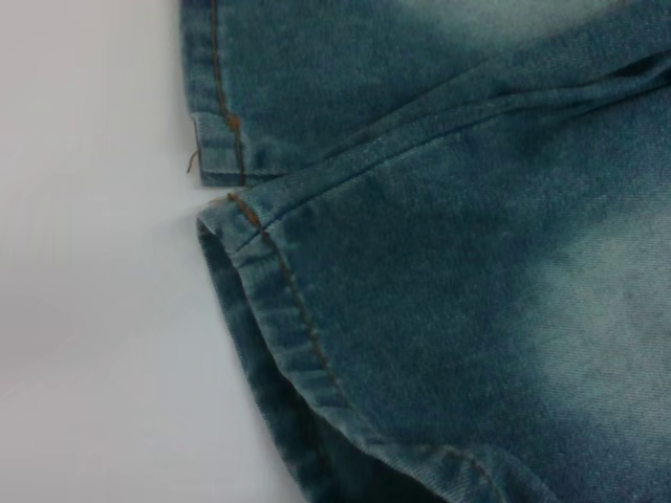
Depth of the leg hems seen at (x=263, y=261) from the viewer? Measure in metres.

0.200 m

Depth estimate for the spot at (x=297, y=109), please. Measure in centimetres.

21.9 cm

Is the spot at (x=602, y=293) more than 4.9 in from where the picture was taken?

Yes

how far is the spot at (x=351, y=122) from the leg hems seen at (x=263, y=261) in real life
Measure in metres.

0.058 m

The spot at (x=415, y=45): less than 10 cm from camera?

No

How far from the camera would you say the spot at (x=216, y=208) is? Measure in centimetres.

20.1 cm

